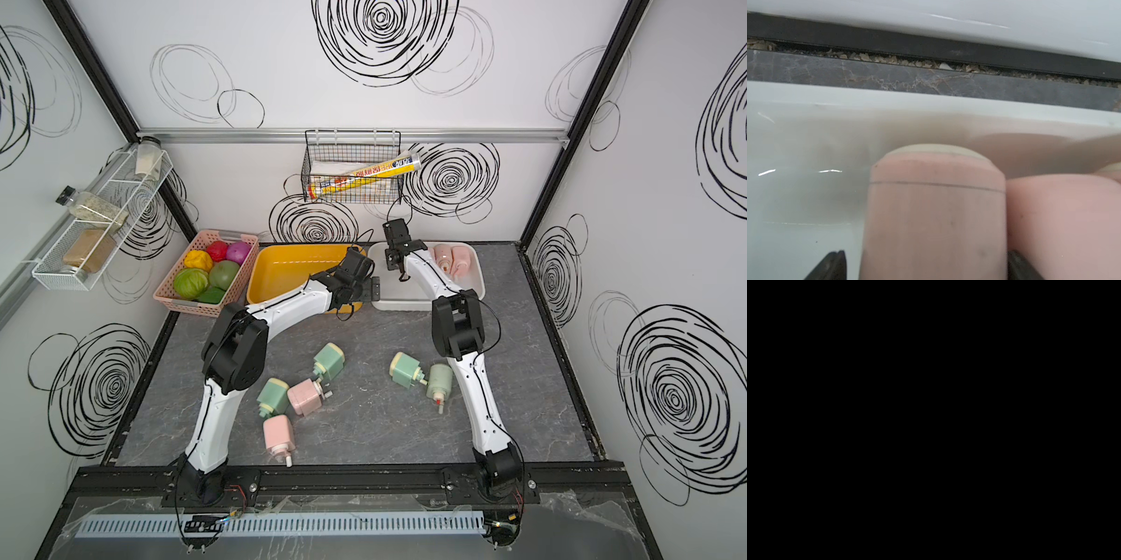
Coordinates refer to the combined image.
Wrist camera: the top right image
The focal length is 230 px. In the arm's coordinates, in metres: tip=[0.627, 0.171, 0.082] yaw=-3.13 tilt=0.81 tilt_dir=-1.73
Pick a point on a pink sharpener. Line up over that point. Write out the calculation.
Pink sharpener: pixel (932, 228)
Spot straight below the gripper: (924, 262)
Gap right in the image ≈ -0.003 m
Gap up in the image ≈ 0.013 m
Image right, in the arm's axes = (cos(yaw), sin(yaw)) = (cos(-3.13), sin(-3.13)) = (-1.000, -0.012)
Image up, in the arm's axes = (-sin(yaw), cos(yaw)) = (0.012, -1.000)
Move = gap right * image right + gap up * image up = -0.003 * (-1.000, -0.012) + 0.013 * (0.012, -1.000) = (0.003, -0.013) m
New position = tip + move = (0.627, 0.171) + (0.003, -0.013) = (0.630, 0.158) m
Distance to move = sqrt(0.003^2 + (-0.013)^2) = 0.013 m
Already lined up (within 0.02 m)? 0.013 < 0.02, so yes
